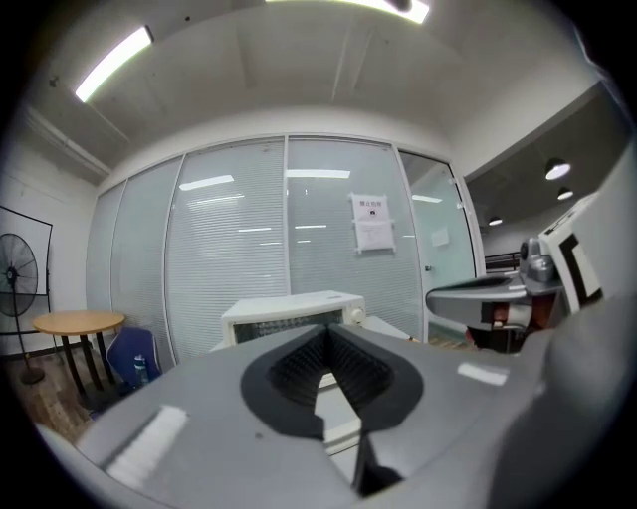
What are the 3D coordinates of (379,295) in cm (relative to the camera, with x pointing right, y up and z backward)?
(45.2, -32.7, -105.1)

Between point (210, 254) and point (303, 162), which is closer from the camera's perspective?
point (210, 254)

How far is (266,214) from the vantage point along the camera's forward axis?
3.454 ft

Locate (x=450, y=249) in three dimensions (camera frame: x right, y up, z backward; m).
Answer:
(1.660, 0.040, -1.540)

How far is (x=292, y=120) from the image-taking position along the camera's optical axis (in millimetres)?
1203

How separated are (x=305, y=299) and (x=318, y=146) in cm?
131.5

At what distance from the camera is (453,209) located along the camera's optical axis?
1.437 m

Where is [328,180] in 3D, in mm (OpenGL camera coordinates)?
(78, 583, -1140)

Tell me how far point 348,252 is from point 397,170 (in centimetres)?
96.1

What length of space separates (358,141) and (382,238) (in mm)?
987

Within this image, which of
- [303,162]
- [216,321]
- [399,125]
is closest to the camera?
[216,321]

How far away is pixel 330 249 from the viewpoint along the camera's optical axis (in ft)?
3.489

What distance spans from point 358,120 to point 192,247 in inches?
78.67

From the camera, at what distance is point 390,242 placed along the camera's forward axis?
1.107m

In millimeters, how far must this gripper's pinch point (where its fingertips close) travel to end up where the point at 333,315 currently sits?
406

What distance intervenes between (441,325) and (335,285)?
6.155 feet

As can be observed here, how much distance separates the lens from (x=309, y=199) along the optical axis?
1.100 m

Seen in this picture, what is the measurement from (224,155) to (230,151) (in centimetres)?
6.7

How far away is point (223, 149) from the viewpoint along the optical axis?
1109 millimetres

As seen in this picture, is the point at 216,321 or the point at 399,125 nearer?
the point at 216,321

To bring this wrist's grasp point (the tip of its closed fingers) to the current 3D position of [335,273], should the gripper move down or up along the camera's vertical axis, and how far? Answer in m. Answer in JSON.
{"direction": "down", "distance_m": 0.100}

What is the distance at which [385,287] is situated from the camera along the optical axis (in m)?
1.064

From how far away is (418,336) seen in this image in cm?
103.2

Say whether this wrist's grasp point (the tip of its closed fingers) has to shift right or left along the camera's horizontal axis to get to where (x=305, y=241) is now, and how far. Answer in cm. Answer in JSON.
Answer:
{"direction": "left", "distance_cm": 10.9}

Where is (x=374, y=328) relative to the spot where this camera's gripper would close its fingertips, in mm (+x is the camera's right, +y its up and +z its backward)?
(308, -383, -659)

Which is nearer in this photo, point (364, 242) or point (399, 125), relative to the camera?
point (364, 242)

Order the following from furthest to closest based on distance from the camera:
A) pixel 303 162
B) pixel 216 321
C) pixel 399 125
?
1. pixel 399 125
2. pixel 303 162
3. pixel 216 321
